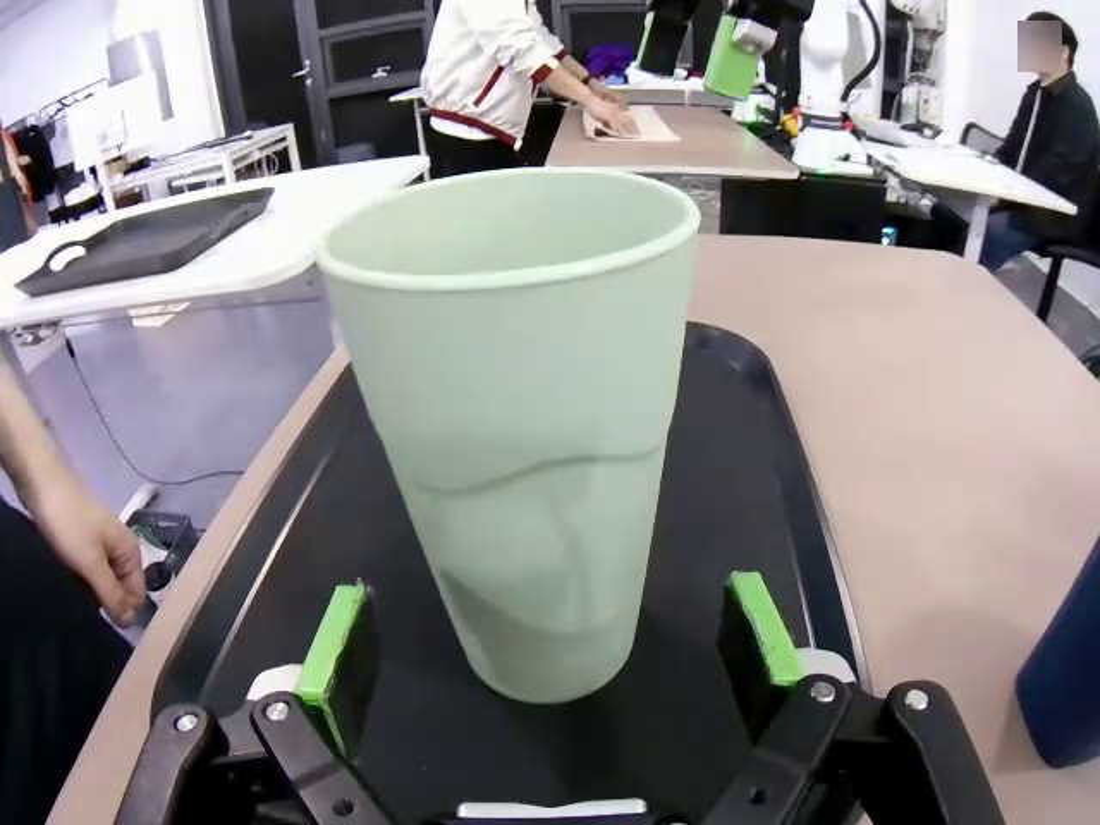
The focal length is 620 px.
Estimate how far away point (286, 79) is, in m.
3.80
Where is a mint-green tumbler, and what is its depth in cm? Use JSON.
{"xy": [509, 305], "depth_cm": 10.3}
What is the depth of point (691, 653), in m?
0.22
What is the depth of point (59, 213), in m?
2.87
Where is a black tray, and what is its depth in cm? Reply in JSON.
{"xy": [158, 241], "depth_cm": 72.0}
